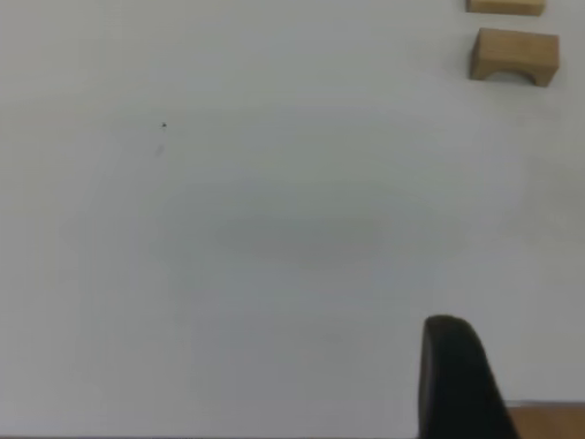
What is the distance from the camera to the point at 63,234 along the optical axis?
0.516 meters

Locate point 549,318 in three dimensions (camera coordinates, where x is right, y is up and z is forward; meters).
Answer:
(0.174, -0.067, 0.479)

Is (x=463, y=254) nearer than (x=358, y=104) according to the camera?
Yes

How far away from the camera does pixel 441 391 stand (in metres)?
0.096

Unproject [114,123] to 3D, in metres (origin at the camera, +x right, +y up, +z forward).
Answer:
(-0.139, 0.075, 0.554)

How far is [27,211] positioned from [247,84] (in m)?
0.193

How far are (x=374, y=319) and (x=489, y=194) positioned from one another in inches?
5.15

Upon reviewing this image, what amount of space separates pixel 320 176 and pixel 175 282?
0.434 feet

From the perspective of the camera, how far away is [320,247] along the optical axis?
506 millimetres

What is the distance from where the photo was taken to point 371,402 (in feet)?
1.507

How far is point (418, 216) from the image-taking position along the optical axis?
0.514 meters

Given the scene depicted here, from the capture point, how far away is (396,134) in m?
0.543

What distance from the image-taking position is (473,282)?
0.491 m

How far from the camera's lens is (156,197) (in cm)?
52.6

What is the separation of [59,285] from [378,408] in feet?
0.769

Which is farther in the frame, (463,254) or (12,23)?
(12,23)

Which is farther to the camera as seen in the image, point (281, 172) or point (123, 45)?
point (123, 45)

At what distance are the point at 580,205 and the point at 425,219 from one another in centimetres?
11.4

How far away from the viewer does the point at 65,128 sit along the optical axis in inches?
21.78

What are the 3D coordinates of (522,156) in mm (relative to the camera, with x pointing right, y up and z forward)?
(174, 48, 532)

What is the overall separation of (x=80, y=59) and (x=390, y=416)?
14.62 inches
